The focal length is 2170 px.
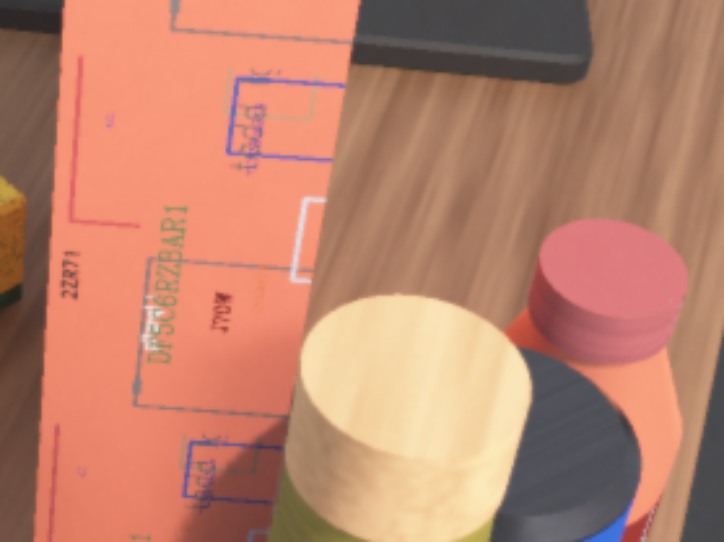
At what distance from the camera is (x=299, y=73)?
1.299 ft

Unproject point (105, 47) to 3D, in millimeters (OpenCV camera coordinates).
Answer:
(-46, -40, 390)

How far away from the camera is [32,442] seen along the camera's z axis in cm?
57.7

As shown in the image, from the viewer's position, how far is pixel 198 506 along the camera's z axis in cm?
47.5

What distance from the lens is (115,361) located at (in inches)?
17.46

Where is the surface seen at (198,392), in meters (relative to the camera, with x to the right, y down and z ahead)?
(-0.034, 0.025, 0.451)

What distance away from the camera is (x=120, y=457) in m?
0.463

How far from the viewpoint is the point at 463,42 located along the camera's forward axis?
2.352 ft

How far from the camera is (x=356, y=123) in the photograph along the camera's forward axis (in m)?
0.698

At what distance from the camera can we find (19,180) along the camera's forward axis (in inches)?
25.81

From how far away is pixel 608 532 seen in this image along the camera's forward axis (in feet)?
1.346
